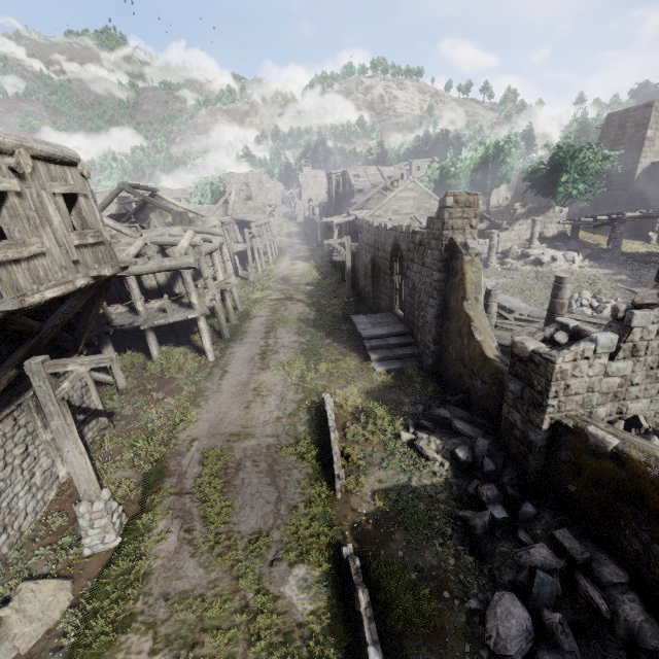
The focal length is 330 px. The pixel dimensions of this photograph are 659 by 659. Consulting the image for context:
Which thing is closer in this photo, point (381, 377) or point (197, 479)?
point (197, 479)

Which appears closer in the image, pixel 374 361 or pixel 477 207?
pixel 477 207

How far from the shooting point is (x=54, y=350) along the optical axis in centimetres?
996

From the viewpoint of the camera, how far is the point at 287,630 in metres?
6.09

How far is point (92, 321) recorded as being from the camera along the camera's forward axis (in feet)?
34.2

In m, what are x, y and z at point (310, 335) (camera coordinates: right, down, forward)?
(-1.02, 0.30, 17.62)

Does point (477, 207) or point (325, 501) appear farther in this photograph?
point (477, 207)

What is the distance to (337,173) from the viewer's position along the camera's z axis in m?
52.6

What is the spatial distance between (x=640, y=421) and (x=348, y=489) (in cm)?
744

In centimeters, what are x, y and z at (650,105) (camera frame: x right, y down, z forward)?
(2610, -1822, 2681)

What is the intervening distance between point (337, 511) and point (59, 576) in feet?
20.9

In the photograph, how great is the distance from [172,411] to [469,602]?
10648 mm

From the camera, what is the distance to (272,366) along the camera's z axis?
13.9m

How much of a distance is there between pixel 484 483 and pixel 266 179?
78.8 meters

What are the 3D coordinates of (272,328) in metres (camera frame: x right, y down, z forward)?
(-3.24, -0.03, 18.70)

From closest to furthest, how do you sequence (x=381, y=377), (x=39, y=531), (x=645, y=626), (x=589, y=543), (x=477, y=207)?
(x=645, y=626) → (x=589, y=543) → (x=39, y=531) → (x=477, y=207) → (x=381, y=377)

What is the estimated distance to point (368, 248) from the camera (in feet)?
70.8

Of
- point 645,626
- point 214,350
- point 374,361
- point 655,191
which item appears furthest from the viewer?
point 655,191

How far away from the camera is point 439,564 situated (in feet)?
23.6

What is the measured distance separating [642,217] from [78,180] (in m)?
31.5

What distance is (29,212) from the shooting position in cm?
687

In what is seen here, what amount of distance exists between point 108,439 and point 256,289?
18417mm

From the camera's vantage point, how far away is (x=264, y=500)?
8.46 meters
